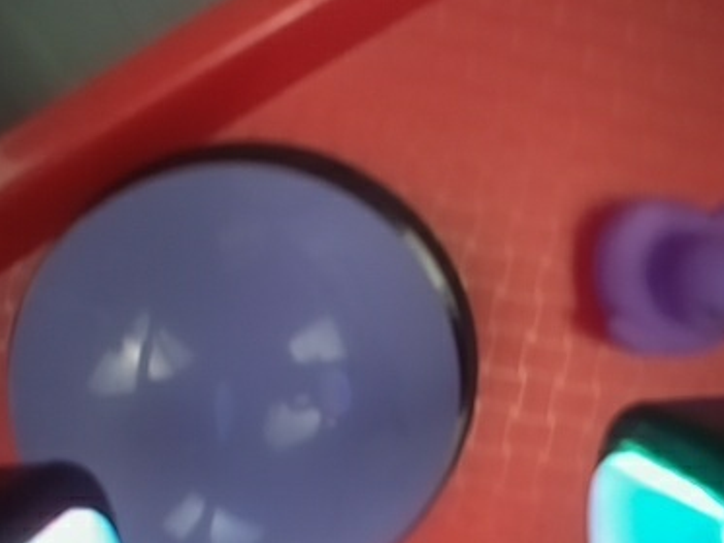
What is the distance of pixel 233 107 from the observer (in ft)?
0.41

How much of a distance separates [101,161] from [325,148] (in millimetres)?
43

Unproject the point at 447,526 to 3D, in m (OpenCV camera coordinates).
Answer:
(0.018, 0.054, 0.134)

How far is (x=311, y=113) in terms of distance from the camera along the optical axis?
131 mm

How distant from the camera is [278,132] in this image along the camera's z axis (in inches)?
5.14

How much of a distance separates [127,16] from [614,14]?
0.11 meters

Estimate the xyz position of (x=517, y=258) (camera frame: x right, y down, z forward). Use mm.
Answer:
(33, -3, 135)

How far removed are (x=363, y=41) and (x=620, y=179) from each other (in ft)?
0.20

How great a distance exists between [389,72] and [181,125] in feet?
0.14

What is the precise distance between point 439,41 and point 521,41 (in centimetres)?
1.8

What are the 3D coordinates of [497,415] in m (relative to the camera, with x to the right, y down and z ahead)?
(0.029, 0.030, 0.135)

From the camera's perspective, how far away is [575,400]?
13.6 cm

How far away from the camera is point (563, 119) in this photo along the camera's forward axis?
136 millimetres

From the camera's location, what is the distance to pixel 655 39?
0.14 metres

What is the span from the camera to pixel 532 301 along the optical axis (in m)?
0.14

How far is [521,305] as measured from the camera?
135mm

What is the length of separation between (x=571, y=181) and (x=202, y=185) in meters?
0.08

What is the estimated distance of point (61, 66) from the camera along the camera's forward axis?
0.482 feet
